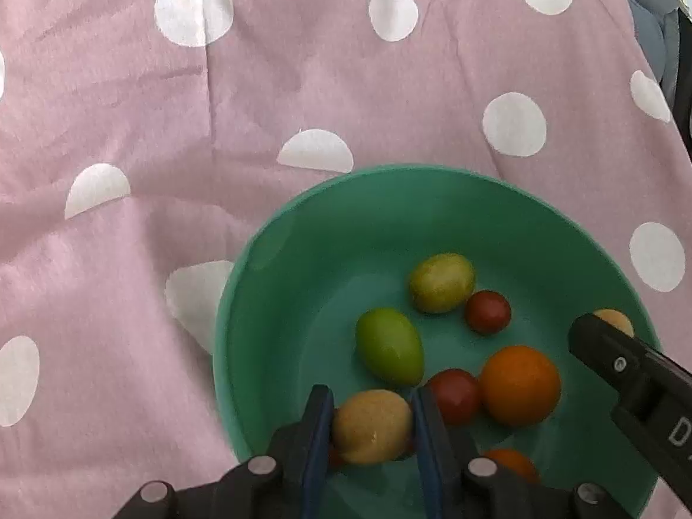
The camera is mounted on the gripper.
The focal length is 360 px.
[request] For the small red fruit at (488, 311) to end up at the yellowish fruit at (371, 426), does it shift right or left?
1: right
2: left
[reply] 2
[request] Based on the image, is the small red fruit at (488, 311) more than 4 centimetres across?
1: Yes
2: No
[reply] 2
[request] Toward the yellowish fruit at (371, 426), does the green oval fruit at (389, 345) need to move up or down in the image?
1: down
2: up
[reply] 1
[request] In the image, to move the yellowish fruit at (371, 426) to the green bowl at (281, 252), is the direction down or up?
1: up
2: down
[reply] 1
